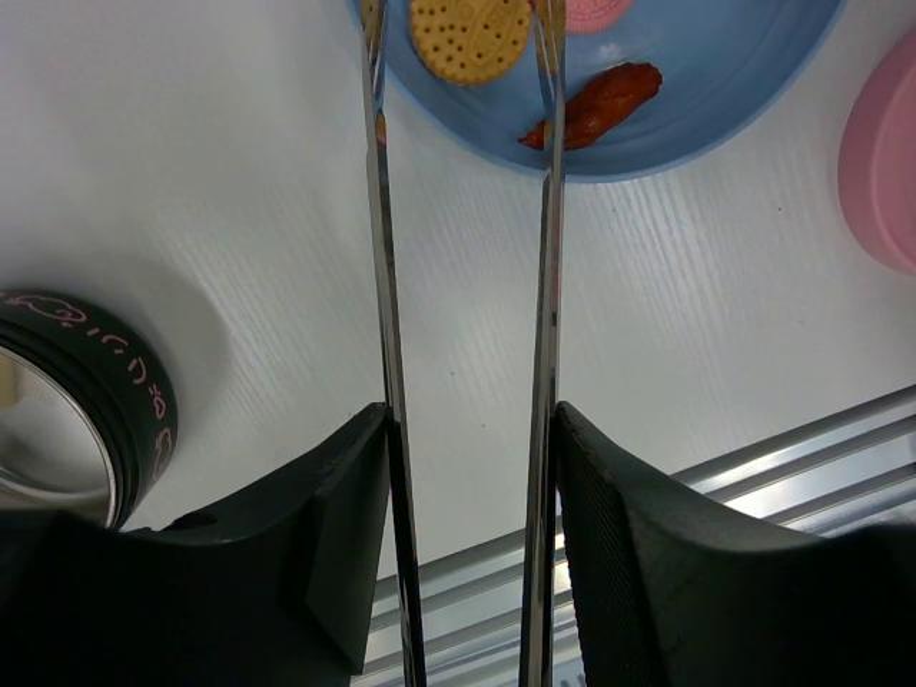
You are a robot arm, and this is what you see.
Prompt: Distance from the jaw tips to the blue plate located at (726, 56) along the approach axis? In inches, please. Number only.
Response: 6.2

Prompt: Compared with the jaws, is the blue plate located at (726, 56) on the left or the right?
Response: right

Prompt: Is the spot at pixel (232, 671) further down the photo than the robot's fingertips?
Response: yes

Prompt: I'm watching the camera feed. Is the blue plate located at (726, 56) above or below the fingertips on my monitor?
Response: above

